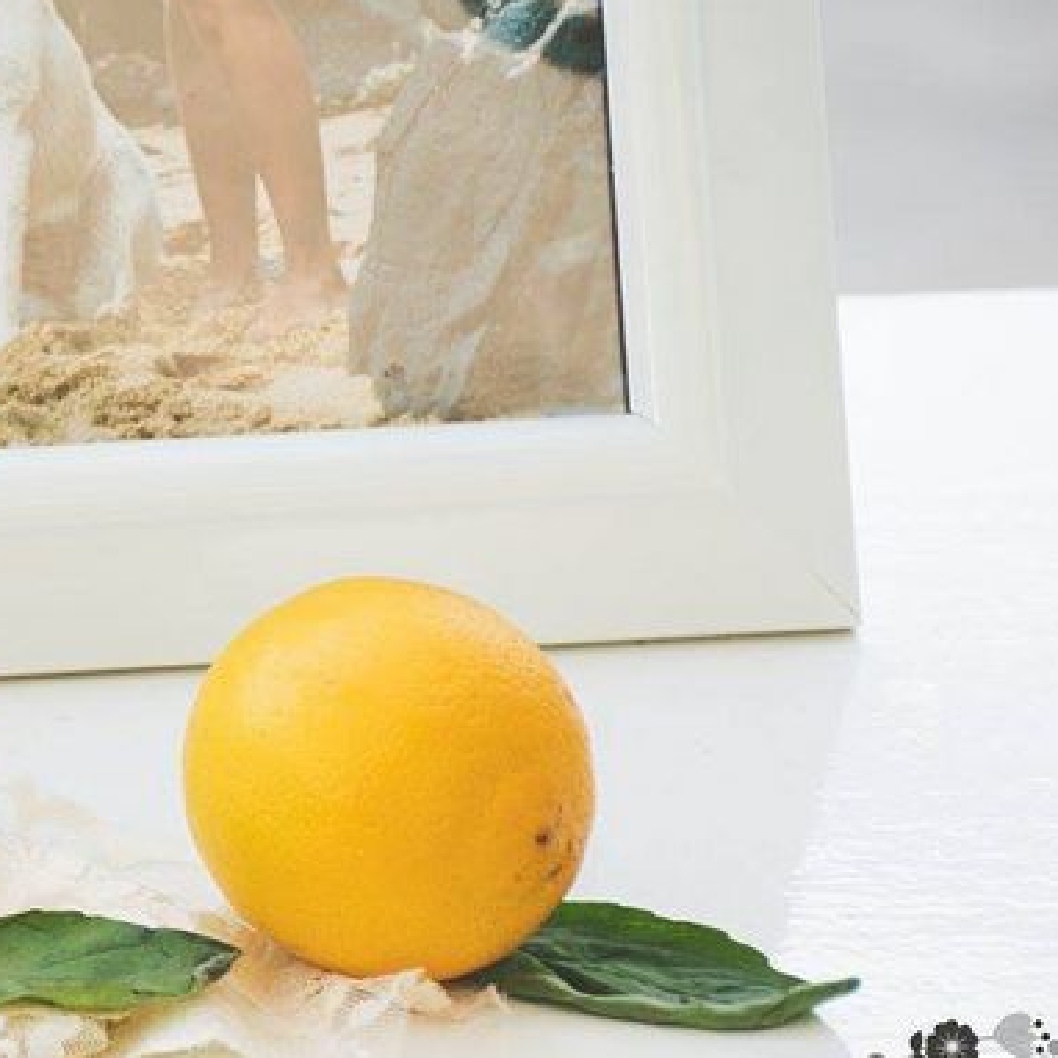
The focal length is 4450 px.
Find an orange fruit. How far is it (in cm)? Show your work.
Position in the image: (386, 776)
Endpoints: (209, 671), (569, 887)
Size in pixels = √((569 - 209)² + (887 - 671)²) = 420 px
Physical size ≈ 7.2 cm
Distance from the camera = focal length × physical size / size in pixels = 4450 × 7.2 / 420 = 76.3 cm
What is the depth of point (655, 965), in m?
0.788
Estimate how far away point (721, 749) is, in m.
0.897
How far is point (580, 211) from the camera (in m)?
0.953
